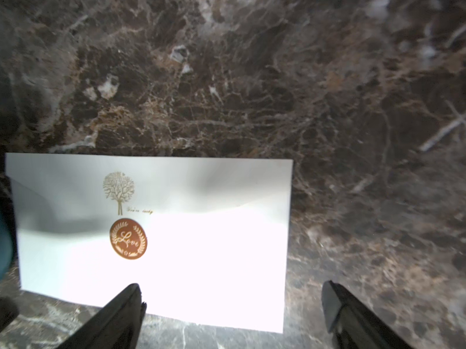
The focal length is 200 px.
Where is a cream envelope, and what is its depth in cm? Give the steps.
Location: (177, 226)
Opposite edges: (145, 301), (149, 157)
Size in pixels = √((149 − 145)² + (301 − 157)²) = 144 px
Physical size ≈ 10.3 cm
Distance = focal length × physical size ÷ size in pixels = 200 × 10.3 ÷ 144 = 14.3 cm
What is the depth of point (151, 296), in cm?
15.0
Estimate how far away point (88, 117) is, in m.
0.140
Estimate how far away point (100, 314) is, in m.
0.071
